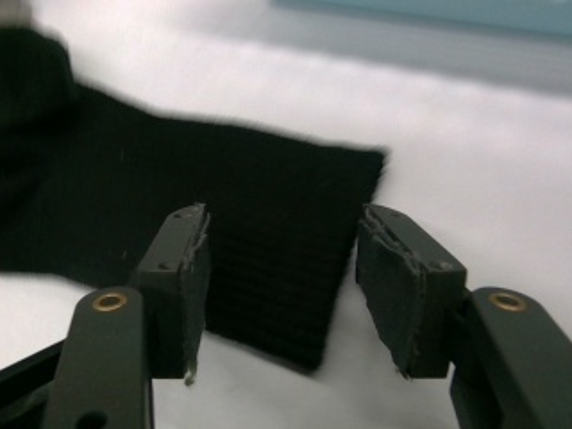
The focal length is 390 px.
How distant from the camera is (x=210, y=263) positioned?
0.09 metres

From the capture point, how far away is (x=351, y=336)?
104mm

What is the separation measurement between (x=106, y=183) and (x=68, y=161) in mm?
24

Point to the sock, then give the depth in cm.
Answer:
(145,179), 12.4 cm

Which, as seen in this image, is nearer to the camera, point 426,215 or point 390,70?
point 426,215

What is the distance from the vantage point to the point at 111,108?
154mm

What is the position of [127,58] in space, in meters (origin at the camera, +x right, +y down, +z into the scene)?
(-0.075, -0.074, 0.177)

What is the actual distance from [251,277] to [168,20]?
0.15m

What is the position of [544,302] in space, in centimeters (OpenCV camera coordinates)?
(6.6, 2.3, 10.6)

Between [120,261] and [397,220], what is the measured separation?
0.235 feet

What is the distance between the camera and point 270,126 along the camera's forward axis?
0.478 feet

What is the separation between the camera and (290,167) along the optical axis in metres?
0.12

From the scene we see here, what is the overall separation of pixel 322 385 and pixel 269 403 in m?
0.01

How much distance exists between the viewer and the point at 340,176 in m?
0.11

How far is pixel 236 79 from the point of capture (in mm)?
162

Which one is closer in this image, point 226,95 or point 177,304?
point 177,304

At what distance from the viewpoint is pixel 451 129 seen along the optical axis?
5.42 inches

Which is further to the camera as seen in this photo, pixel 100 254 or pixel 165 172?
pixel 165 172
